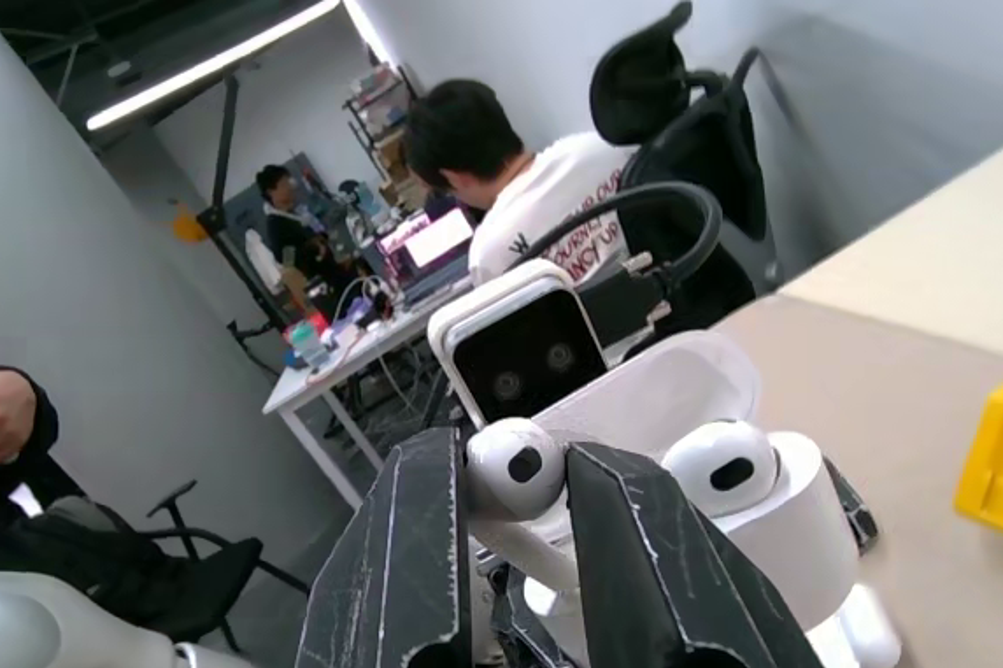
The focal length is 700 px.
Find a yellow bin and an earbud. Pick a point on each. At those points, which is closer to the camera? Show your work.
Yellow bin: at (995, 495), depth ≈ 32.8 cm
Earbud: at (723, 465), depth ≈ 12.7 cm
Comparison: 12.7 < 32.8
Closer: earbud
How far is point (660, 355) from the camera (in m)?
0.123
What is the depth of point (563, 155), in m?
1.118
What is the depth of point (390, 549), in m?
0.068
